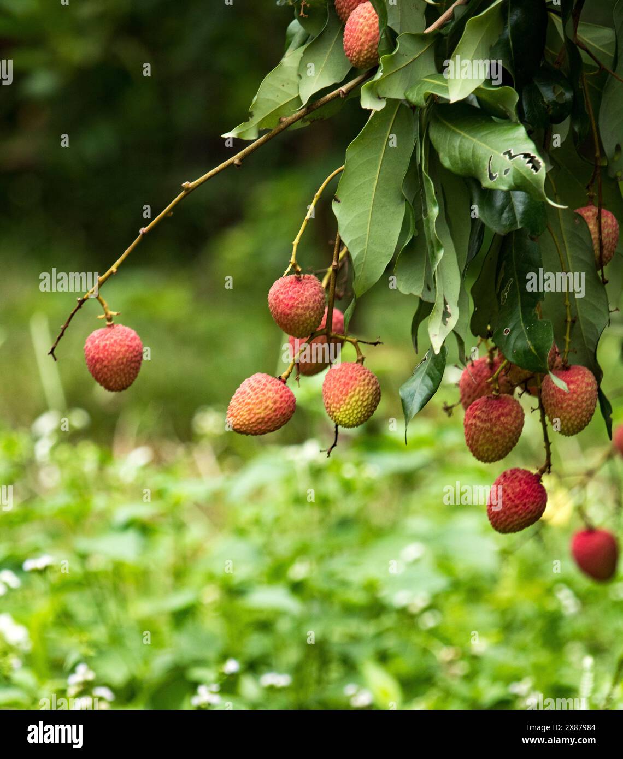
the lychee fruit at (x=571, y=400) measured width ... 1.2 in
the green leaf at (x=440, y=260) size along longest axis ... 4.1 in
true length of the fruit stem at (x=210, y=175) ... 8.6 in
